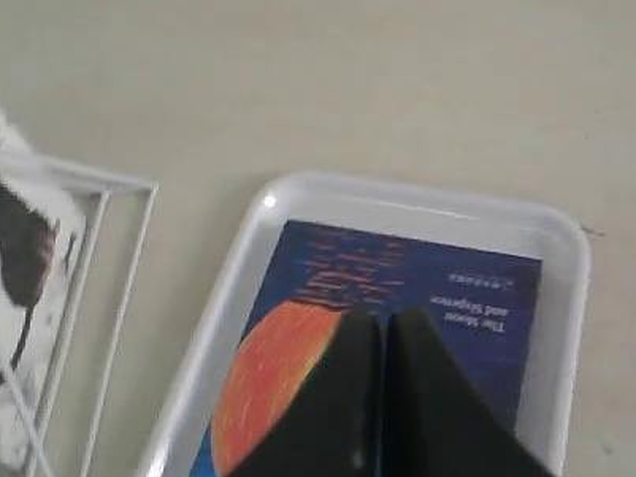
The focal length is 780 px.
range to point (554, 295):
0.400 metres
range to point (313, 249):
0.445 metres
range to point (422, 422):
0.086 metres
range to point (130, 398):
0.437 metres
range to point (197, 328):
0.437 metres
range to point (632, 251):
0.408 metres
